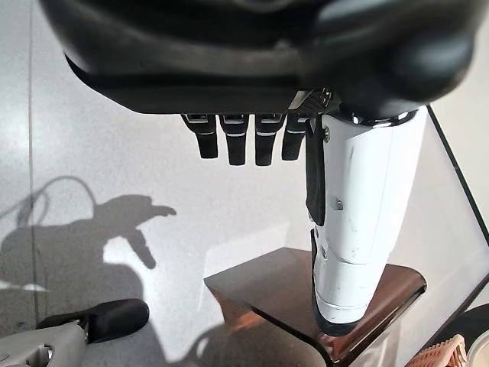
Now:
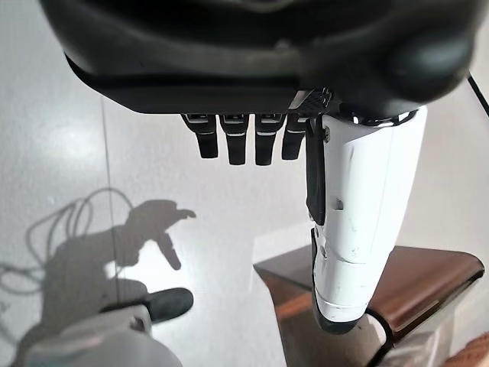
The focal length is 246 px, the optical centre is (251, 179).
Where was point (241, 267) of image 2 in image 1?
[190, 282]
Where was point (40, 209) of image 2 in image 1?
out of view
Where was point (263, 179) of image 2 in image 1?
[219, 186]
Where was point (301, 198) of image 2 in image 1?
[259, 207]
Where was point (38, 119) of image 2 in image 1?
out of view
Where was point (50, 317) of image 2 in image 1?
out of view
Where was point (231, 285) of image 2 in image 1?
[178, 303]
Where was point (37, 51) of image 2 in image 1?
out of view
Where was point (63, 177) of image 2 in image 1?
out of view
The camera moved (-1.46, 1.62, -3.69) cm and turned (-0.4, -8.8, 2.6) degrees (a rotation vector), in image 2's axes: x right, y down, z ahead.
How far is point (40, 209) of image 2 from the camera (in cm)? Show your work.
In image 1: out of view, so can't triangulate
Depth by eye: about 50.6 cm
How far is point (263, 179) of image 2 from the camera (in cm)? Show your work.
In image 1: (219, 186)
Lens distortion: small
Corrected for the turn = (219, 186) rotated by (0.4, 8.8, -2.6) degrees = (257, 185)
Parallax in x = 257 - 263 = -6 px, too small to triangulate
Depth by eye: about 68.1 cm
